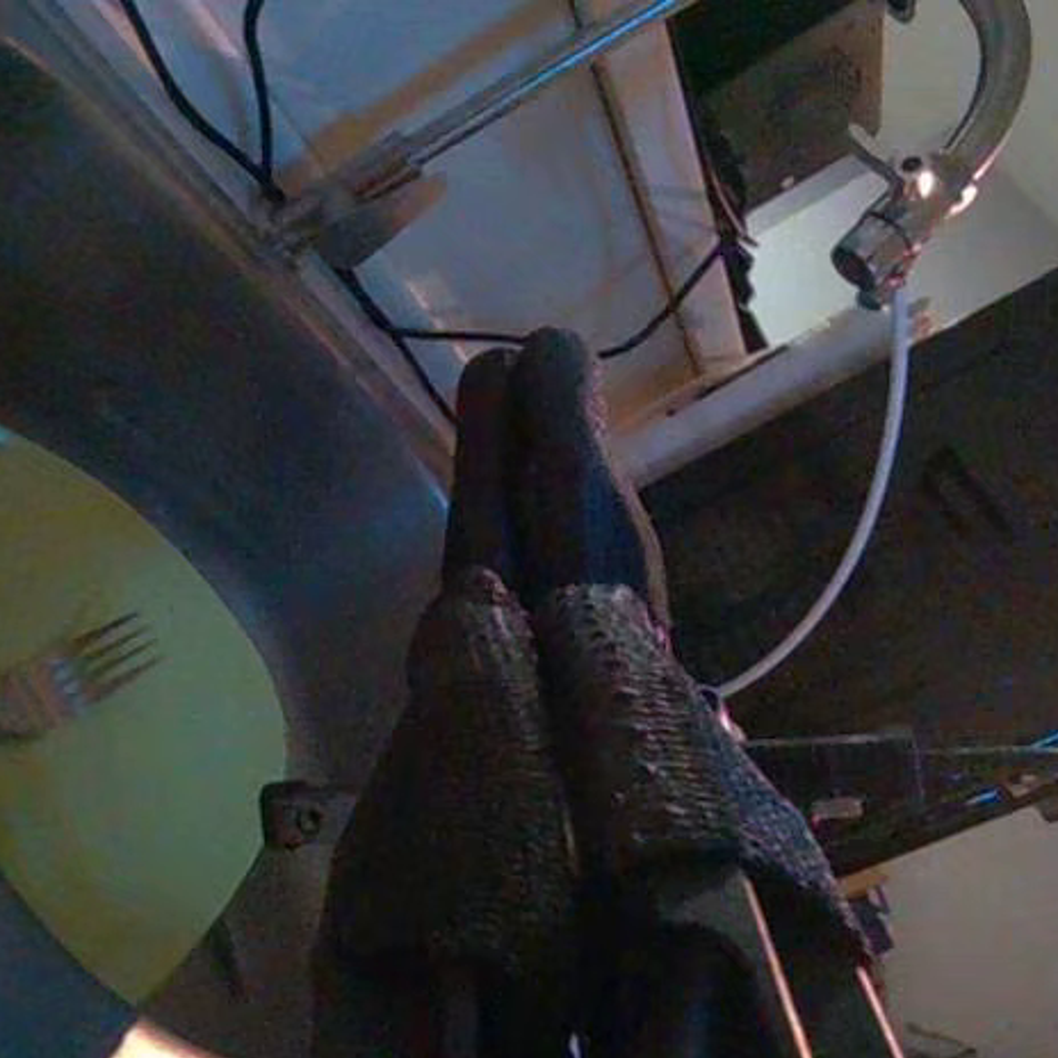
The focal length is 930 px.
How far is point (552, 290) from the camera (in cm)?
70.2
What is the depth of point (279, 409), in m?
0.53
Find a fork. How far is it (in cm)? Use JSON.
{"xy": [80, 671], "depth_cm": 35.1}
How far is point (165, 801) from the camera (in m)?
0.35
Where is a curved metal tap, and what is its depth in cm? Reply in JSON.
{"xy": [933, 188], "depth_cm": 36.3}
